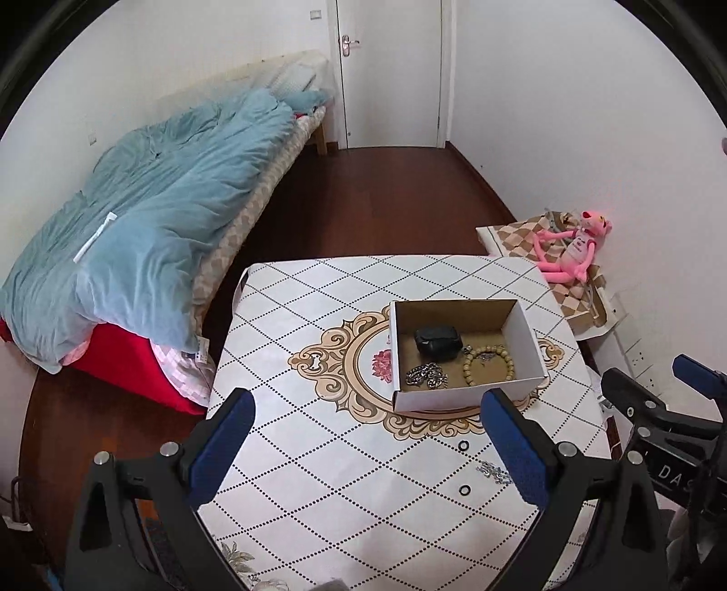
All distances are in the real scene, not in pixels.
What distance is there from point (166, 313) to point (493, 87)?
71.82 inches

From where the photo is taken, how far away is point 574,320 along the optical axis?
2.182 feet

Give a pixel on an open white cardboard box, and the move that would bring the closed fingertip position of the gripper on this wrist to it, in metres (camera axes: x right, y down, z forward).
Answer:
(527, 346), offset (0.209, 0.013, 0.185)

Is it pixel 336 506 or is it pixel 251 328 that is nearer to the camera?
pixel 336 506

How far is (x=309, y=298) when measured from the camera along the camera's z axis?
0.456 m

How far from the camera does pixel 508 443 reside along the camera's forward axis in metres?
0.082

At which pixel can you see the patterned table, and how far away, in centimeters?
(318, 455), 29.7 centimeters

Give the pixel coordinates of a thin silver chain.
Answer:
(495,473)

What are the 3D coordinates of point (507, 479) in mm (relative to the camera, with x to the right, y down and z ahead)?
(171, 207, 260)

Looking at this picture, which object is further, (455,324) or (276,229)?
(276,229)

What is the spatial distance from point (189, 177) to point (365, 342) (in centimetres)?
61.6

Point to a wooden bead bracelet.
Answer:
[489, 366]

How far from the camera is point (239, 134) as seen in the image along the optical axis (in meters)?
0.794

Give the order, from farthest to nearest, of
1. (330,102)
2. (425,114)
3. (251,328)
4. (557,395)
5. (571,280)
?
1. (425,114)
2. (330,102)
3. (571,280)
4. (251,328)
5. (557,395)

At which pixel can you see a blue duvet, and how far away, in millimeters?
[150,214], 392 millimeters

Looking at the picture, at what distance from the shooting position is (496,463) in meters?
0.275

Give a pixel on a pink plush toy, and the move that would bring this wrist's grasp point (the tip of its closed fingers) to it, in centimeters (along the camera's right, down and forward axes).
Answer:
(573,250), offset (67.5, -22.5, 58.1)

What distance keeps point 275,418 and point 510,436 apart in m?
0.312

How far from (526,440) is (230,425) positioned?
0.333ft

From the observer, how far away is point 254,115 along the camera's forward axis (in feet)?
3.418

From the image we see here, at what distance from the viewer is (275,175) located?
878 millimetres

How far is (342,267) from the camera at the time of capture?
50.0 centimetres

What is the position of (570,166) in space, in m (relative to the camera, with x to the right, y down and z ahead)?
(0.764, -0.532, 0.728)
